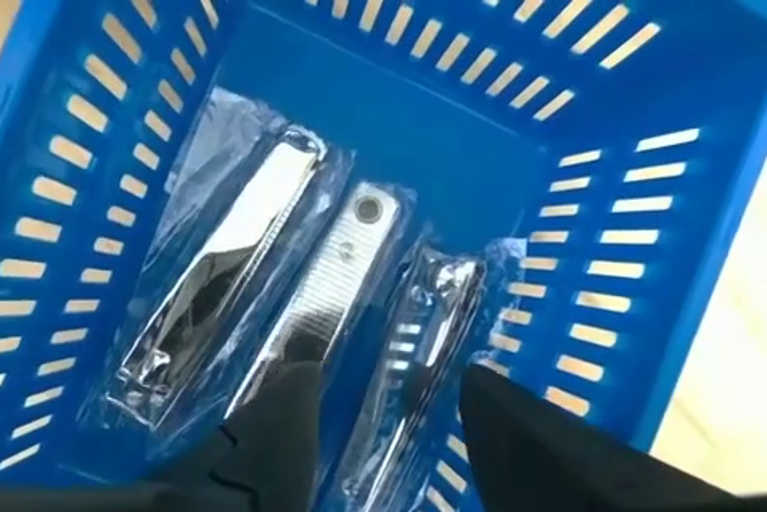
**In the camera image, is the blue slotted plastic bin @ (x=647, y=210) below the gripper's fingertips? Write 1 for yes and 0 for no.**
0

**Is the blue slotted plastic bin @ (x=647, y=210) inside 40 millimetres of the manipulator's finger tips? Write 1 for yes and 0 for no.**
0

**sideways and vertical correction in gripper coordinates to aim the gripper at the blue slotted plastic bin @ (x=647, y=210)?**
right: 48 millimetres; up: 35 millimetres

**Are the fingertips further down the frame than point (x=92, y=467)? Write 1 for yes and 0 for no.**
0

